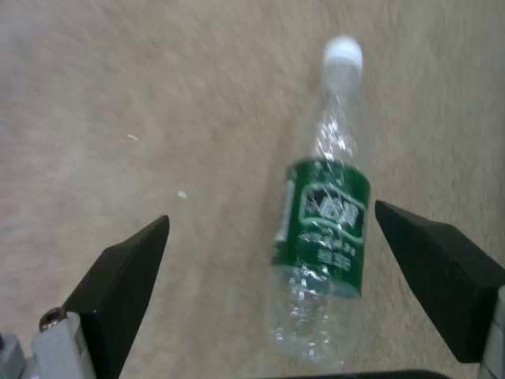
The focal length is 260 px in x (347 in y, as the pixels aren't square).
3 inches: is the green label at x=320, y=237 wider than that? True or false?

False

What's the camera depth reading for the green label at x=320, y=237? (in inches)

6.0 inches

